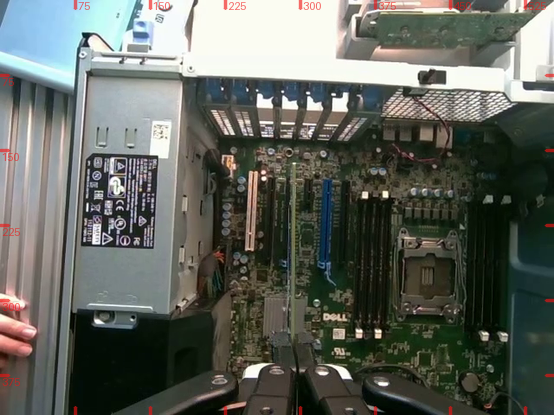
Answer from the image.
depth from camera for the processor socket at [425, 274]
roughly 373 mm
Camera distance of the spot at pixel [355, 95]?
roughly 271 mm
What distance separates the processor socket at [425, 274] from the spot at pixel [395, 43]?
roughly 258 mm
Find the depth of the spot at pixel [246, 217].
roughly 365 mm
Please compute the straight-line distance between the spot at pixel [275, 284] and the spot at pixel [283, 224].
roughly 67 mm
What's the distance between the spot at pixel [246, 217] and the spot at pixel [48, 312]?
roughly 261 mm
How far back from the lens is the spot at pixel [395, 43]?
roughly 376 mm
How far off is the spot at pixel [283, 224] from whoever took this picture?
roughly 377 mm
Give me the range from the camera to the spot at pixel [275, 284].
roughly 375 mm
